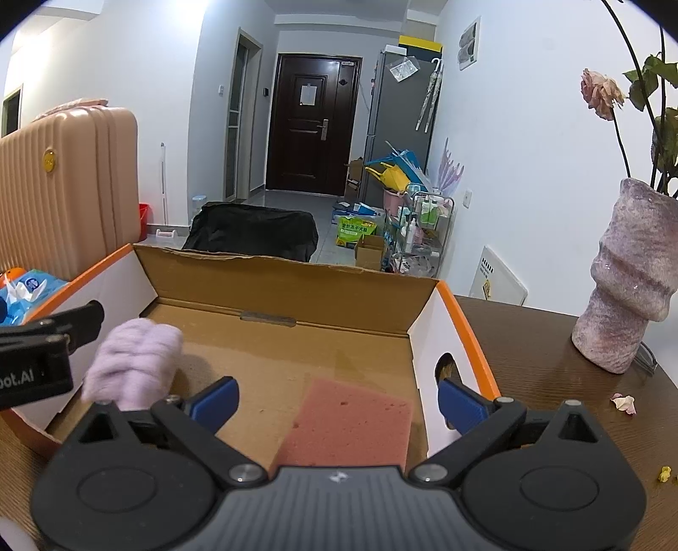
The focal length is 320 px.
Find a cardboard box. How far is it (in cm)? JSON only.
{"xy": [370, 247], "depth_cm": 204.1}
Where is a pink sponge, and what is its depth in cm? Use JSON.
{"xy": [370, 423], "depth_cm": 16.7}
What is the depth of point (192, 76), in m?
1.80
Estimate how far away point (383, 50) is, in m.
2.05
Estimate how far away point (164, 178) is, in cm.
225.9
